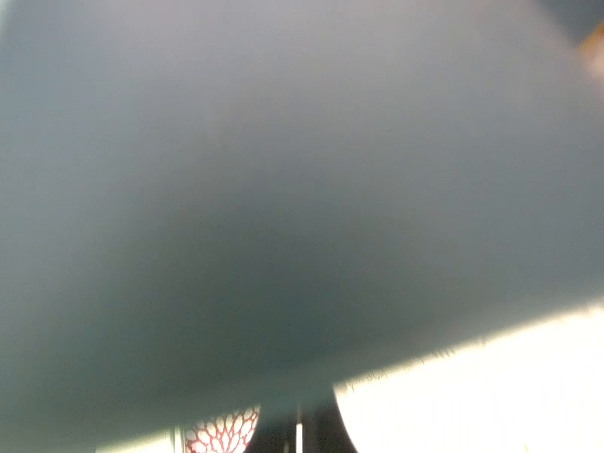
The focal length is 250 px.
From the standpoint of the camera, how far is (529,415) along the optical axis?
0.14 metres

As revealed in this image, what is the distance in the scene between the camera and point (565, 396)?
0.375 feet

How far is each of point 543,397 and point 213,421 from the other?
15.0 centimetres

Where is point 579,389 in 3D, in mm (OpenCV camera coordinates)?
(116, 64, 108)

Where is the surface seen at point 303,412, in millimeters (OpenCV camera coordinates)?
(0, 52, 76)

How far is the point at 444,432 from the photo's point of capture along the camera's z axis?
0.21m

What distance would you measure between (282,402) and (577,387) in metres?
0.13

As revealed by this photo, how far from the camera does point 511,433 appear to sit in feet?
0.48

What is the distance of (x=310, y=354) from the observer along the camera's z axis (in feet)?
0.33

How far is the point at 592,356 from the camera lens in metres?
0.10

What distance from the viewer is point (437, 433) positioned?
0.22 metres

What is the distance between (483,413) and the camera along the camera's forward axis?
6.52 inches

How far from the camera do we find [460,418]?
190mm

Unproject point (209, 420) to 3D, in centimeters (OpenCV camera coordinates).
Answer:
(-2.8, 5.5, 7.8)
